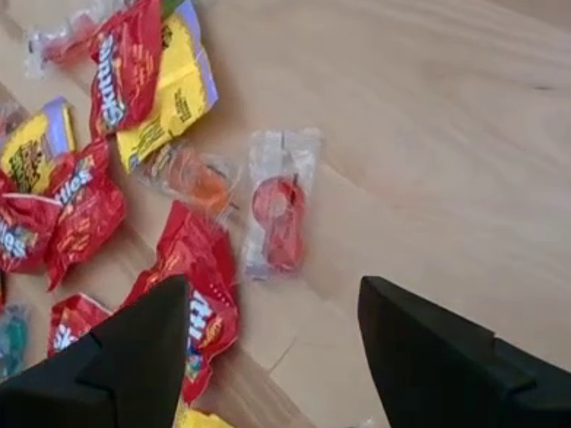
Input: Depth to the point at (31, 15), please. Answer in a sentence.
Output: The camera sees the point at (31, 15) at a depth of 36.3 cm.
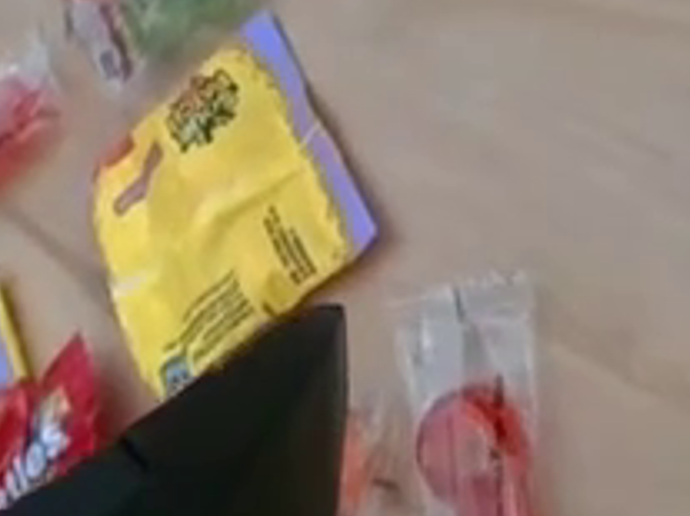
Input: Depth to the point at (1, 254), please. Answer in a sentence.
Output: The camera sees the point at (1, 254) at a depth of 36.3 cm.
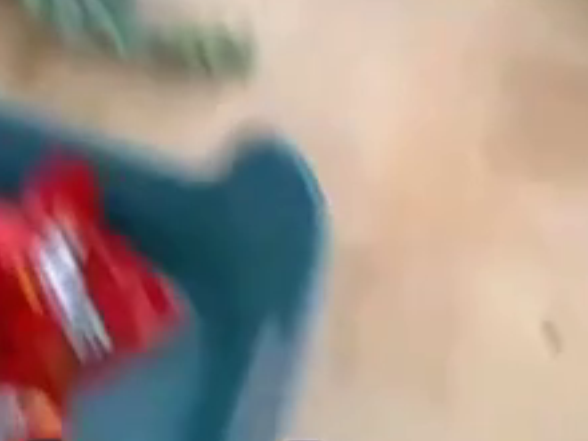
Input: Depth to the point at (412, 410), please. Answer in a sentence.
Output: The camera sees the point at (412, 410) at a depth of 30.2 cm.
